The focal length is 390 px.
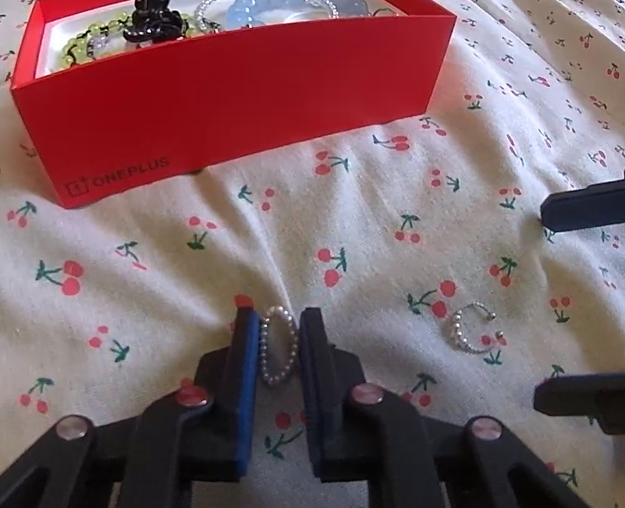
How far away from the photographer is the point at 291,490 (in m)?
0.093

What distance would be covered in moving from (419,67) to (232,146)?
91 millimetres

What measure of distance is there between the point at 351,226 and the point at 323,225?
0.033 ft

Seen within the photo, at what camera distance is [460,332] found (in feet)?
0.416

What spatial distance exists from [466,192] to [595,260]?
0.236 ft

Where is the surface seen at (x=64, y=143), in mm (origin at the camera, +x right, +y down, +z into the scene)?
(-82, -36, 107)

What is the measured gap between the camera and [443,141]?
17.2cm

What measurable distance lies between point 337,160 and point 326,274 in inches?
1.97

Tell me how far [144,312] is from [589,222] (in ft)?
0.577

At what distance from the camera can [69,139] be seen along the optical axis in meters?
0.107

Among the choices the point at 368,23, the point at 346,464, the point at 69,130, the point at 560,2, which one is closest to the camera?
the point at 346,464

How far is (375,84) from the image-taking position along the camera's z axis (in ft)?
0.506

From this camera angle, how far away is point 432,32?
0.144 m

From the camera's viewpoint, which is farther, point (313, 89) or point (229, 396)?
point (313, 89)

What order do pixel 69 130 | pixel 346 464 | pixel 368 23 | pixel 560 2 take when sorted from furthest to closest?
pixel 560 2
pixel 368 23
pixel 69 130
pixel 346 464

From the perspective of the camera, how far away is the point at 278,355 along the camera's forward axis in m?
0.114

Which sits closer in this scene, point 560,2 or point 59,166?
point 59,166

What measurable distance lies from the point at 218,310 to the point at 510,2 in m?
0.392

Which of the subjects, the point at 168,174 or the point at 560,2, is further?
the point at 560,2

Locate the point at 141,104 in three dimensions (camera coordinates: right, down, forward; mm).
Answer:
(-55, -48, 112)

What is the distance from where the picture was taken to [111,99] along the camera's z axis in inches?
4.11

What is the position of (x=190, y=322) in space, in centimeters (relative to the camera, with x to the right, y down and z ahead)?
(-3.7, 2.2, 11.5)

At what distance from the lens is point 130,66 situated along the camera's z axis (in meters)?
0.099
